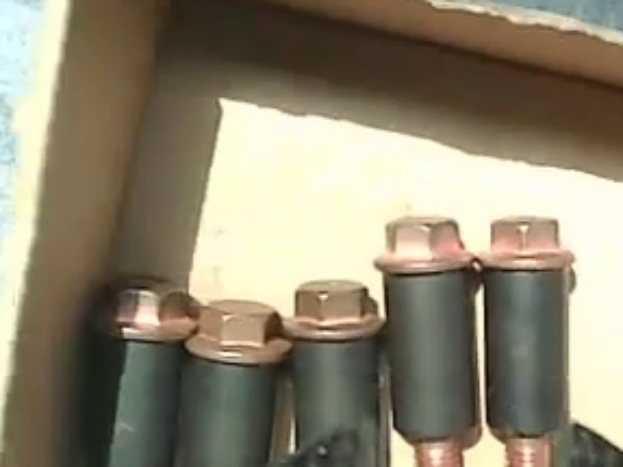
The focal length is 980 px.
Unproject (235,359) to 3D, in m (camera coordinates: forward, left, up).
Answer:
(0.196, 0.015, -0.025)

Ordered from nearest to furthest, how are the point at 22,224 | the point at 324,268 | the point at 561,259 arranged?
1. the point at 22,224
2. the point at 561,259
3. the point at 324,268

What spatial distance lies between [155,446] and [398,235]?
0.07 m

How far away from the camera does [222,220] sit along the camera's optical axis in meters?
0.21

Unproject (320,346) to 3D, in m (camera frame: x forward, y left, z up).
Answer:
(0.197, -0.002, -0.023)

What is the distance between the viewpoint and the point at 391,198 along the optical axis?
0.694 ft

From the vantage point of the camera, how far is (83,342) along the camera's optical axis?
0.20 metres

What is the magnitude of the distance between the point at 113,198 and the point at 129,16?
0.123ft

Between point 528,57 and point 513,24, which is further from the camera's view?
point 528,57

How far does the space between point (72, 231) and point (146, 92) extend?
39 millimetres

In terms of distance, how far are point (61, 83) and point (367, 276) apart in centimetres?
7.8

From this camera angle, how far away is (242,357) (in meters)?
0.20

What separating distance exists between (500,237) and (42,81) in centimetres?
9.0

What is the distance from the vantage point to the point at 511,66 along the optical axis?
20.8cm

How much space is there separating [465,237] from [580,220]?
2.6 cm

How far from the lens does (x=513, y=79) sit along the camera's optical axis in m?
0.21

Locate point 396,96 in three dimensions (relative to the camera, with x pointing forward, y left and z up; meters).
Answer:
(0.210, -0.018, 0.029)

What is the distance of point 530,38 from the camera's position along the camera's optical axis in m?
0.17

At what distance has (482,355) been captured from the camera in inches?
8.14

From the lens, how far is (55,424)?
19.6cm

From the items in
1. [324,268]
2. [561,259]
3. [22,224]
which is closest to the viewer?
[22,224]

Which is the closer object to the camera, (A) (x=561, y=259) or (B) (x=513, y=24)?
(B) (x=513, y=24)

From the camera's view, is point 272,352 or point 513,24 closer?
point 513,24
